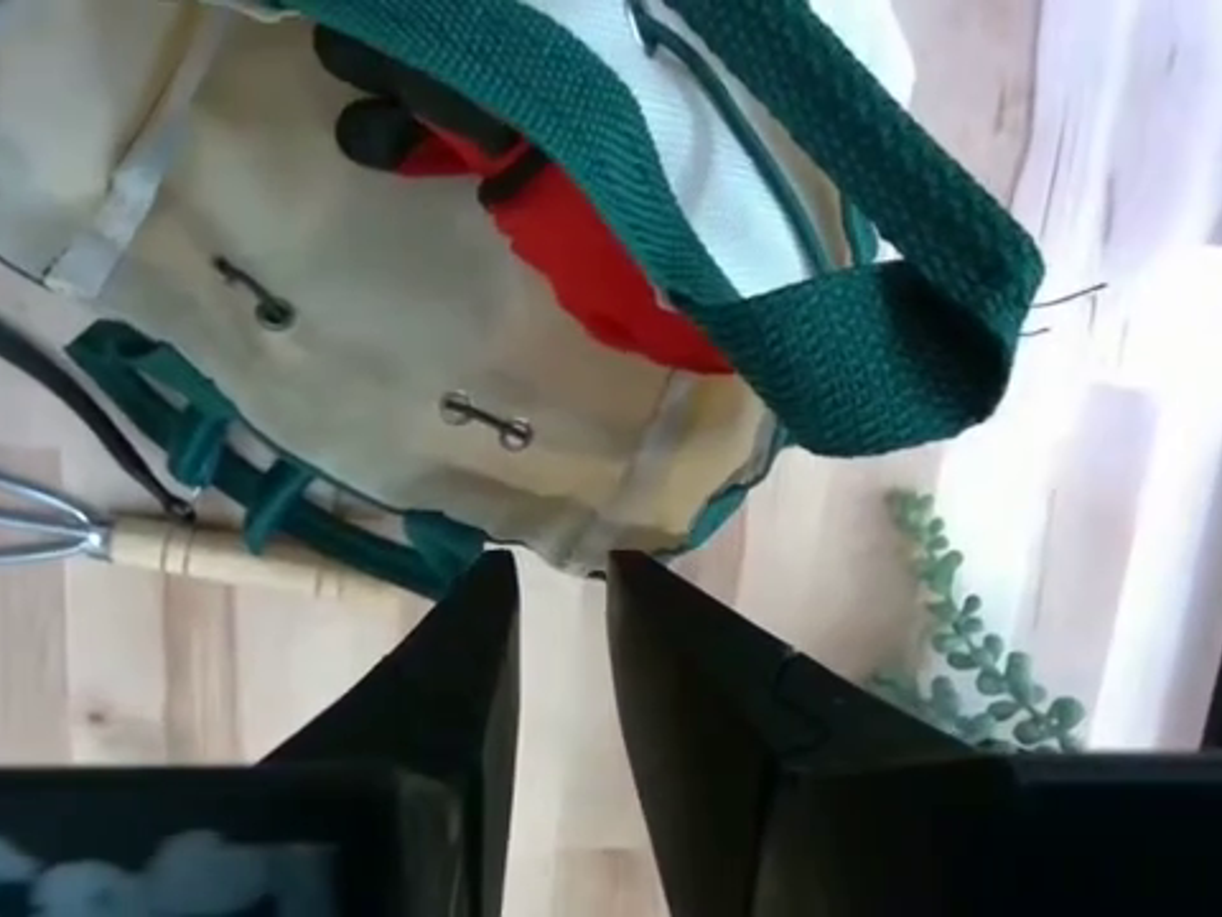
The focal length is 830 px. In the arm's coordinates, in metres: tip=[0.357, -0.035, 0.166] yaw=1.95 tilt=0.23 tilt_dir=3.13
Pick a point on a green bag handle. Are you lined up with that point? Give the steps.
Green bag handle: pixel (874, 345)
Spot straight below the gripper: (491, 440)
Gap right in the image ≈ 0.029 m
Gap up in the image ≈ 0.033 m
Image right, in the arm's axes = (cos(yaw), sin(yaw)) = (cos(1.95), sin(1.95)) = (-0.370, 0.929)
Image up, in the arm's axes = (-sin(yaw), cos(yaw)) = (-0.929, -0.370)
Move = gap right · image right + gap up · image up = 0.029 · (-0.370, 0.929) + 0.033 · (-0.929, -0.370) = (-0.041, 0.015) m
Goal = tip + move = (0.357, -0.035) + (-0.041, 0.015) = (0.316, -0.020) m
Length of the move = √((-0.041)² + 0.015²) = 0.044 m
Lined up (within 0.02 m)? 0.044 ≥ 0.02, so no
